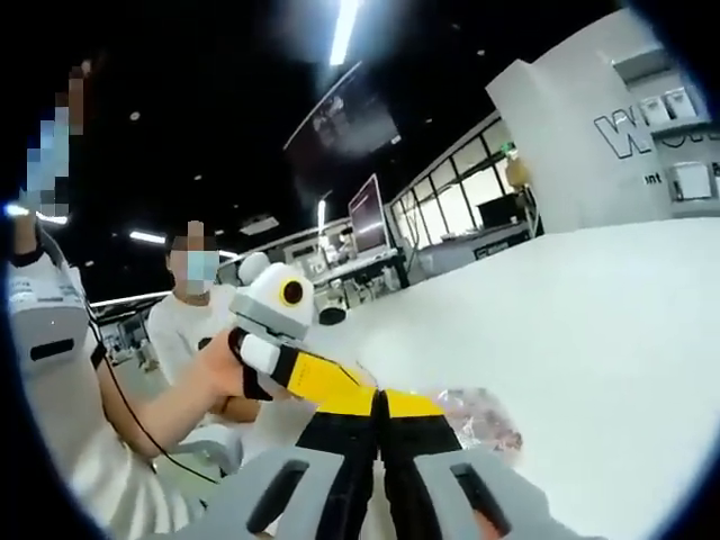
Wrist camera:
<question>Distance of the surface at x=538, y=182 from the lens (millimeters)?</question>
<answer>The surface at x=538, y=182 sits about 2002 millimeters away.</answer>
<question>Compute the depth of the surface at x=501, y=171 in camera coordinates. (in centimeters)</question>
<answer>305 centimeters, roughly.</answer>
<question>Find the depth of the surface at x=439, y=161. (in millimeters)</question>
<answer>Approximately 4240 millimeters.</answer>
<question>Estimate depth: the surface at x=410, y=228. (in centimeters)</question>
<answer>Estimated at 569 centimeters.</answer>
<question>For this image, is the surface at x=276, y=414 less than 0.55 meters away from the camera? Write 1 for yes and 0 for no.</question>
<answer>1</answer>
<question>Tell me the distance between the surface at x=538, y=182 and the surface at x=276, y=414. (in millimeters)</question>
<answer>Estimated: 2896 millimeters.</answer>
